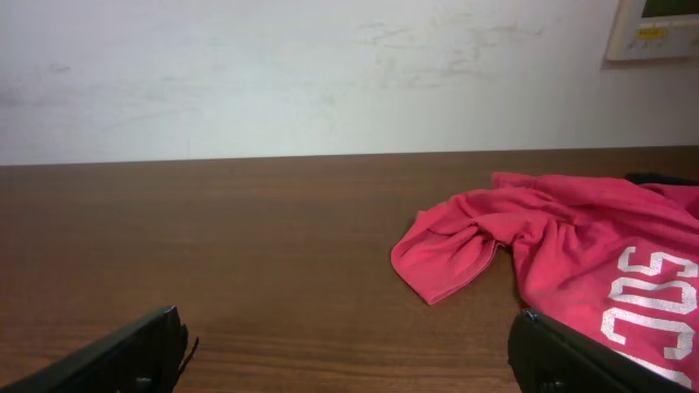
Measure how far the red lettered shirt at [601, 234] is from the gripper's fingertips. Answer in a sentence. The red lettered shirt lies roughly 33.4 centimetres from the fingertips.
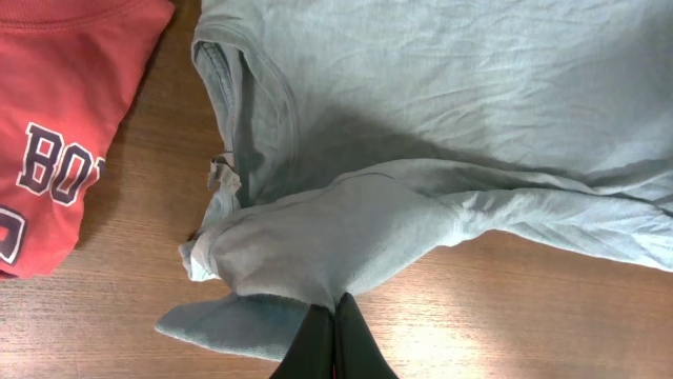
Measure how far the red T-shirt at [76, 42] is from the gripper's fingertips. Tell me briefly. The red T-shirt lies roughly 24.4 centimetres from the fingertips.
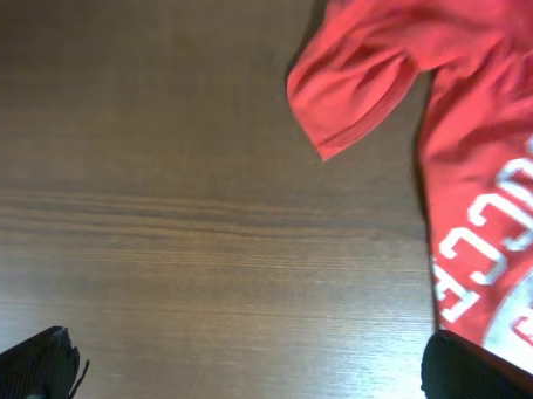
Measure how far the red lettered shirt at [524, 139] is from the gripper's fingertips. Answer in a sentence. The red lettered shirt lies roughly 30.8 centimetres from the fingertips.
